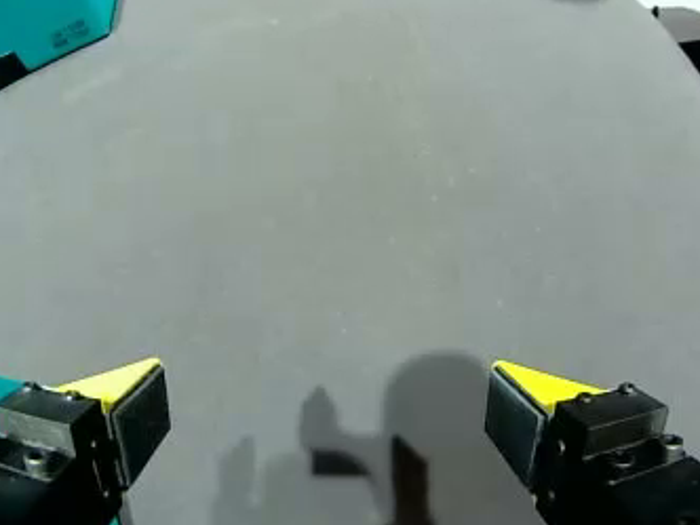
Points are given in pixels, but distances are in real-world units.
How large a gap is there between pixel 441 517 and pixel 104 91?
0.476 m

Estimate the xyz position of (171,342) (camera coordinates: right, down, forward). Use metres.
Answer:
(-0.125, 0.059, 0.296)

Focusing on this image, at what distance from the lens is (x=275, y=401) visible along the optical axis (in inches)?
10.95

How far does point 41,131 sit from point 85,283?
7.95 inches

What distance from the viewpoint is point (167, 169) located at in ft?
1.127

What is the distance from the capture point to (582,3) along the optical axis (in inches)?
14.68

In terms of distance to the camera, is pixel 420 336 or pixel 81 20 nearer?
pixel 420 336

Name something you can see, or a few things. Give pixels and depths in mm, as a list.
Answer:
- table (382, 85): 352 mm

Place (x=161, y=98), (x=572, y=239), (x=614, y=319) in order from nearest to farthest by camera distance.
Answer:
(x=614, y=319)
(x=572, y=239)
(x=161, y=98)

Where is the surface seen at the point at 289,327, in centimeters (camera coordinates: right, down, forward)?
(-4.0, 4.4, 29.4)

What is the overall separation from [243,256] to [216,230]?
0.103 feet

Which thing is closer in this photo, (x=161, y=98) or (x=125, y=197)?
(x=125, y=197)

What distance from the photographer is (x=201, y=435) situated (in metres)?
0.273

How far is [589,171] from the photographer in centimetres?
31.0

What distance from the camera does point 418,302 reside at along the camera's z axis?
11.49 inches

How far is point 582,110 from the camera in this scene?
32.9 cm

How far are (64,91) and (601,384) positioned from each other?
0.572m

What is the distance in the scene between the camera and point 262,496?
0.844 ft
